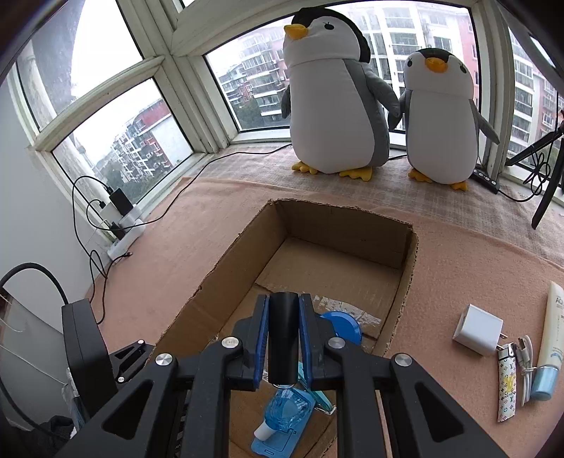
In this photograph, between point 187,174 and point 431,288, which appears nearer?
point 431,288

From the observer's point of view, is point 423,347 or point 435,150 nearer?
point 423,347

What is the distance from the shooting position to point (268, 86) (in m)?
0.439

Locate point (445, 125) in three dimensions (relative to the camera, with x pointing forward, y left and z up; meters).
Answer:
(0.197, -0.218, 0.159)

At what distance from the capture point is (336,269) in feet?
0.769

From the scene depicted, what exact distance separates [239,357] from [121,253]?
50.1 centimetres

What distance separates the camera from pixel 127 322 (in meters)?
0.285

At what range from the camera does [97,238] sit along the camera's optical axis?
15.47 inches

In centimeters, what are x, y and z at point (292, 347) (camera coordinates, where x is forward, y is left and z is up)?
(10.5, -0.5, -5.4)

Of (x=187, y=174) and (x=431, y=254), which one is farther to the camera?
(x=187, y=174)

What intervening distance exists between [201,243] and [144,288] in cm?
13.7

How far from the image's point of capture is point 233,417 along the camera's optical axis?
0.526 ft

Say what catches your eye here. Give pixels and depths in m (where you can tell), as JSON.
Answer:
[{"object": "cream tube", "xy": [550, 338]}, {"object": "black cylinder", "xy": [282, 338], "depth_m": 0.105}, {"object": "patterned lighter", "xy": [506, 388]}, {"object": "box", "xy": [338, 226], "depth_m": 0.224}, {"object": "tripod", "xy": [550, 186]}, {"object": "white cable", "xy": [525, 366]}]

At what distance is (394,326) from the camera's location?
0.408 feet

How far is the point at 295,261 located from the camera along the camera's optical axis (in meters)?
0.258

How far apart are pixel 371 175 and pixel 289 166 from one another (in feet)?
0.554

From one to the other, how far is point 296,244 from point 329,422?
8.09 inches

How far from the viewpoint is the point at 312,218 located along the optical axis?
0.784ft
